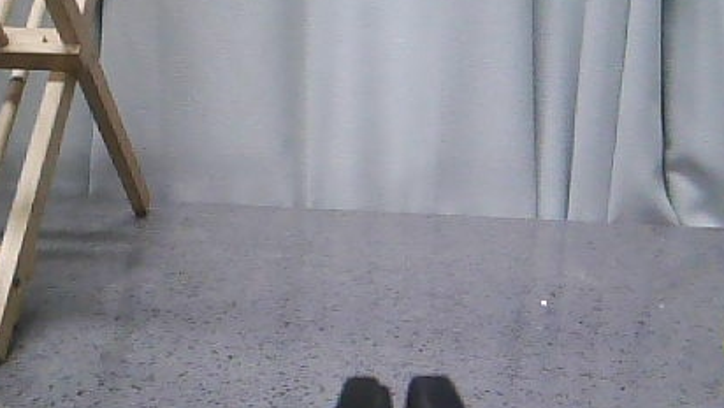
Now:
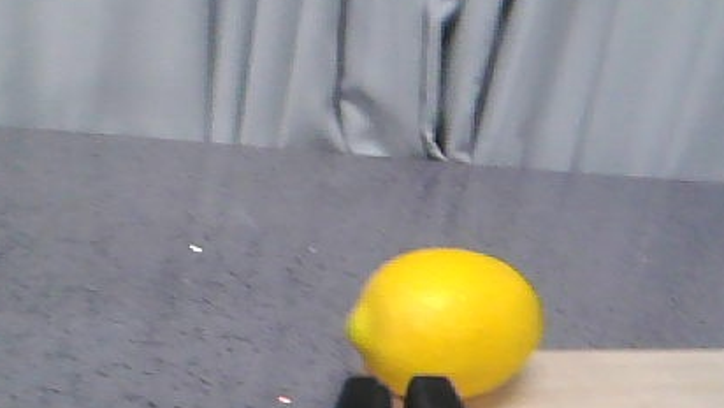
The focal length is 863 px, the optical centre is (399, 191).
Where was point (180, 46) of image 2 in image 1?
[510, 128]
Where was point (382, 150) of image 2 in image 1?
[718, 221]
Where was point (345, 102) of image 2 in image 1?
[673, 174]
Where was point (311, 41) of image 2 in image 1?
[637, 112]
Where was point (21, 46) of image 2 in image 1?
[374, 140]
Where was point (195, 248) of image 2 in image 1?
[544, 303]
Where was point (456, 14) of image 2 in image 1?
out of view
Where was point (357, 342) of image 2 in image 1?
out of view
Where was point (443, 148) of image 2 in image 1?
out of view
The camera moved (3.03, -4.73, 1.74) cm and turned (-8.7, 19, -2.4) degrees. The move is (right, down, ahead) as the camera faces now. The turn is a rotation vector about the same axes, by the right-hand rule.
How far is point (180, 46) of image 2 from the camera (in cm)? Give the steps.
Same point in image 1: (510, 128)
Lens distortion: small
Without the rotation = (510, 128) rotated by (8.7, -19, 2.4) degrees = (225, -10)
Parallax in y = -10 - 46 = -56 px
Pixels from centre = -10 - 191 = -201 px
Depth = (focal length * move down - pixels from centre * move ahead) / parallax = (863 * (-4.73) - (-201) * 1.74) / (-56) = (-4081.99 - (-349.74)) / (-56) = -3732.25 / (-56) = 66.6 cm
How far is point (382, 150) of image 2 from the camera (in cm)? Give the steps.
Same point in image 1: (718, 221)
Lens distortion: small
Without the rotation = (718, 221) rotated by (8.7, -19, 2.4) degrees = (420, 97)
Parallax in y = 97 - 150 = -53 px
Pixels from centre = 97 - 191 = -94 px
Depth = (focal length * move down - pixels from centre * move ahead) / parallax = (863 * (-4.73) - (-94) * 1.74) / (-53) = (-4081.99 - (-163.56)) / (-53) = -3918.43 / (-53) = 73.9 cm
